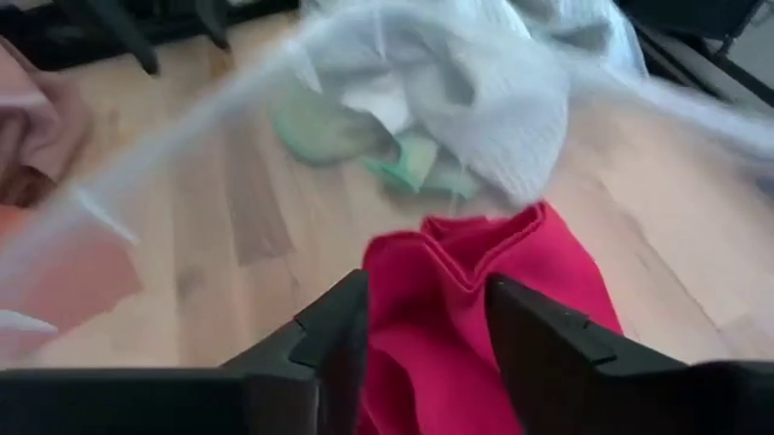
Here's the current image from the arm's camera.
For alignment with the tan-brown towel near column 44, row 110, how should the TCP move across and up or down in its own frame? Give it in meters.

The in-plane displacement from the gripper axis to the tan-brown towel near column 44, row 110 amounts to 0.280 meters to the left and 0.031 meters up.

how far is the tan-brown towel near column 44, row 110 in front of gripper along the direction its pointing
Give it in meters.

In the gripper's forward direction, the gap from the tips to the tan-brown towel near column 44, row 110 measures 0.213 meters.

